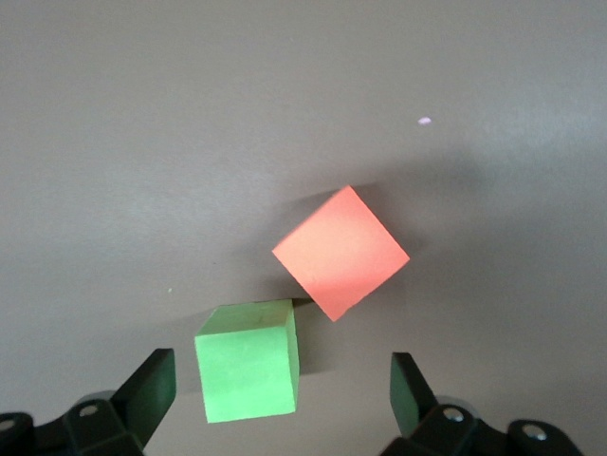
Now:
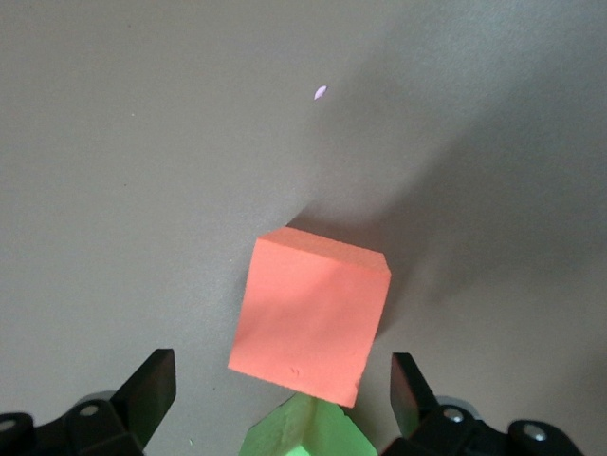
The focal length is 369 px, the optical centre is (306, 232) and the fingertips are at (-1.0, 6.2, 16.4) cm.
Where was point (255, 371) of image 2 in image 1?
[288, 265]
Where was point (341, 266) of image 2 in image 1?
[386, 237]
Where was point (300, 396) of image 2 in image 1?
[279, 302]
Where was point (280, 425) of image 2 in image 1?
[257, 312]
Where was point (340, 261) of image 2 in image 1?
[386, 234]
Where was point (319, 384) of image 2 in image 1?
[323, 295]
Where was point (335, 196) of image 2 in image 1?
[388, 191]
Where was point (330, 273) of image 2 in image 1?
[377, 236]
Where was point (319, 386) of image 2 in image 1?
[322, 296]
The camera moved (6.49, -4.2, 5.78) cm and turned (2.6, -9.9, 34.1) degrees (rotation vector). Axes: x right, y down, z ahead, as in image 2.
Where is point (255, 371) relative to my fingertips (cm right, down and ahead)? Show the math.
Same point in image 1: (288, 265)
Lens distortion: small
Without the rotation = (288, 265) rotated by (-2.6, 9.9, -34.1) degrees = (375, 267)
Parallax in x = 375 - 255 = 120 px
Pixels from centre = 375 - 306 = 69 px
Depth = (focal length * move right - pixels from centre * move ahead) / parallax = (369 * 6.49 - 69 * 5.78) / 120 = (2394.81 - 398.82) / 120 = 1995.99 / 120 = 16.6 cm
Right of the camera = (x - centre x) * depth / focal length = (255 - 306) * 16.6 / 369 = -2.3 cm
Down from the camera = (y - centre y) * depth / focal length = (371 - 232) * 16.6 / 369 = 6.3 cm
From the fingertips = (right, down, depth) - fingertips = (-2.3, 6.3, 16.6) - (-1.0, 6.2, 16.4) = (-1.3, 0.1, 0.2) cm
Between the fingers? yes
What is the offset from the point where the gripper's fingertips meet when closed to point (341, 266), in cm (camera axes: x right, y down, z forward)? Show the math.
Same point in image 1: (386, 237)
Lens distortion: small
Without the rotation = (386, 237) rotated by (-2.6, 9.9, -34.1) degrees = (445, 186)
Parallax in x = 445 - 341 = 104 px
Pixels from centre = 445 - 306 = 139 px
Depth = (focal length * move right - pixels from centre * move ahead) / parallax = (369 * 6.49 - 139 * 5.78) / 104 = (2394.81 - 803.42) / 104 = 1591.39 / 104 = 15.3 cm
Right of the camera = (x - centre x) * depth / focal length = (341 - 306) * 15.3 / 369 = 1.5 cm
Down from the camera = (y - centre y) * depth / focal length = (266 - 232) * 15.3 / 369 = 1.4 cm
From the fingertips = (right, down, depth) - fingertips = (1.5, 1.4, 15.3) - (-1.0, 6.2, 16.4) = (2.5, -4.8, -1.1) cm
Between the fingers? no
